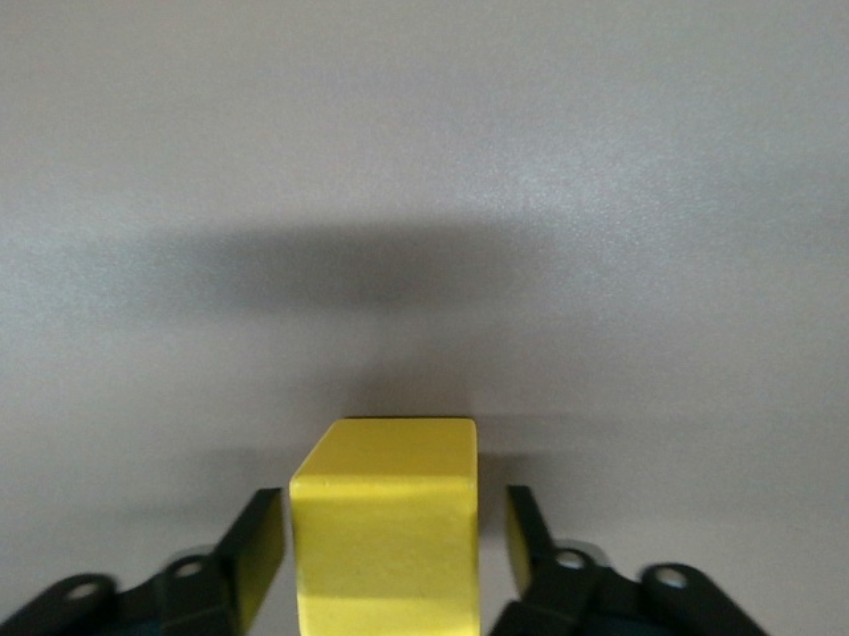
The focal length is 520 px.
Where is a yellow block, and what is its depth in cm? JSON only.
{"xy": [385, 490], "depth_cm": 12.9}
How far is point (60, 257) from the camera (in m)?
0.178
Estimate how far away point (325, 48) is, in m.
0.162
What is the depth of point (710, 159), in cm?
15.7
